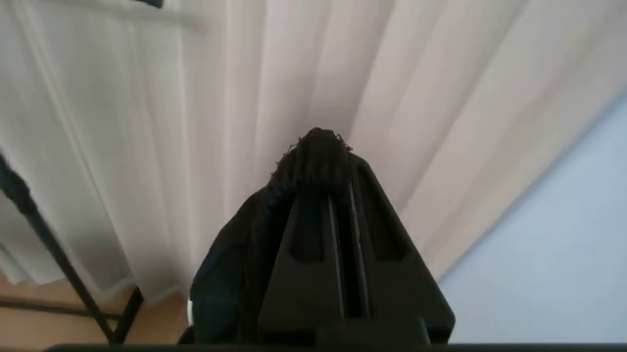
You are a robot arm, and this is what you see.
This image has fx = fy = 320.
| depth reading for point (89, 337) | 43.1 in |
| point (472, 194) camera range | 28.7 in |
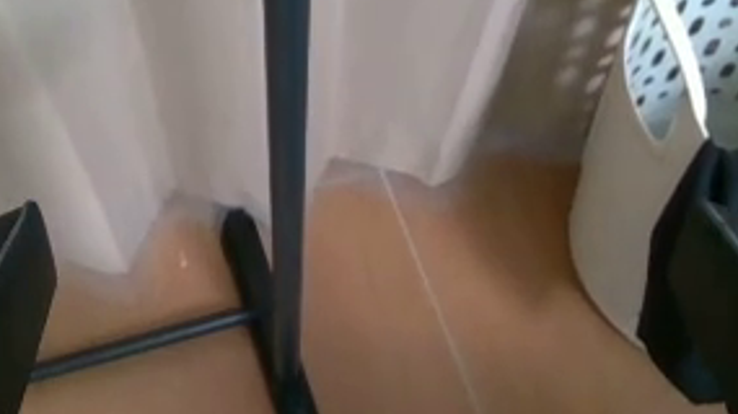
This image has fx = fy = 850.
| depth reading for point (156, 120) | 31.7 in |
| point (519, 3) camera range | 31.4 in |
